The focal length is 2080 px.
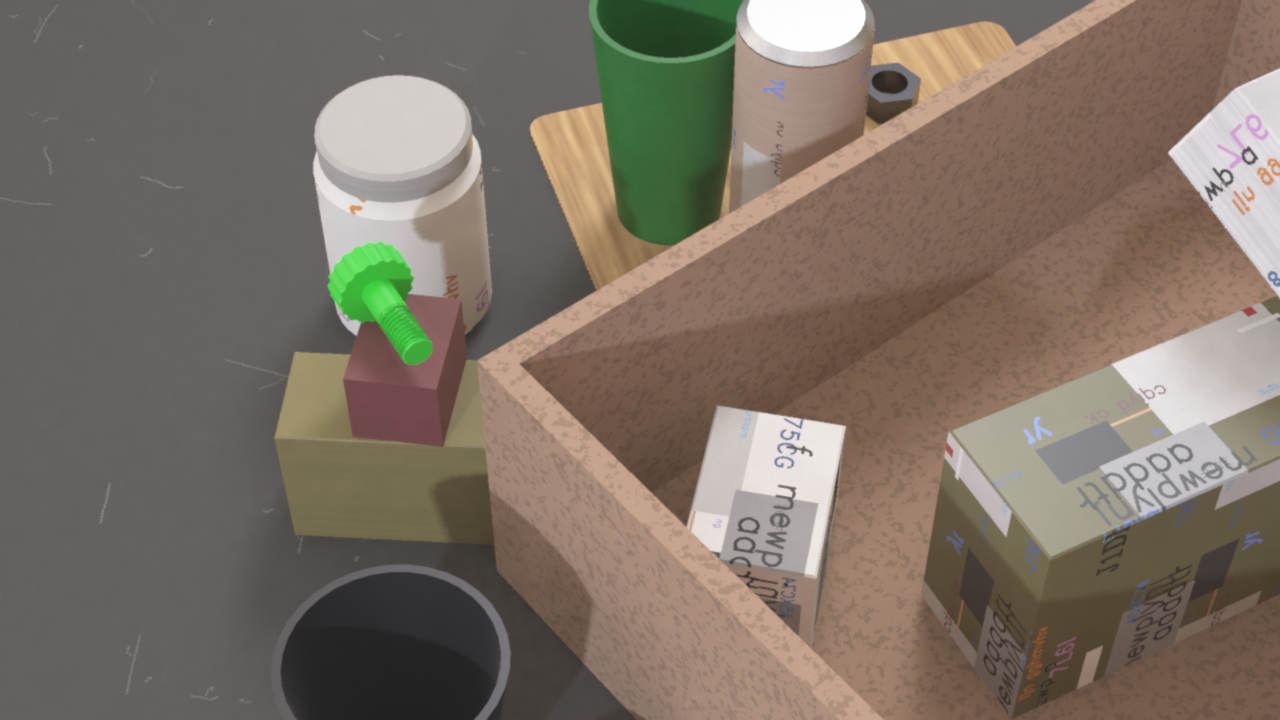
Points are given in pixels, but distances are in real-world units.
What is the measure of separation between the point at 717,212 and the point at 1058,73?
0.16 m

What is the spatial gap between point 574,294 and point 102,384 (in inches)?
7.82

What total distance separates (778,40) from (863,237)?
0.08 m

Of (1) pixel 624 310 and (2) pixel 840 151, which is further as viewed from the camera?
(2) pixel 840 151

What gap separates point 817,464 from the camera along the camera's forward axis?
73.8 cm

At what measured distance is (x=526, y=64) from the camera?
3.224ft

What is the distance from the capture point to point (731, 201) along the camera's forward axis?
863 mm

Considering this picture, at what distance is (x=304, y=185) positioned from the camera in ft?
3.05

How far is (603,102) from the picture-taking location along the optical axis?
0.86 metres

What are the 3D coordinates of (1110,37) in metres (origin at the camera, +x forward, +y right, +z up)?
(0.827, 0.187, 0.128)

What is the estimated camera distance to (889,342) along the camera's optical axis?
33.83 inches

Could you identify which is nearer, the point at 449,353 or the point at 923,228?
the point at 449,353

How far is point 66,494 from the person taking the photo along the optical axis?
814 mm

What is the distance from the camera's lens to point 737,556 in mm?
711

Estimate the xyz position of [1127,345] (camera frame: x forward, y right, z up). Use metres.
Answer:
(0.858, 0.201, 0.006)

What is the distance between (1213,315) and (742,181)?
0.21m

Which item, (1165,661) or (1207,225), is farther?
(1207,225)
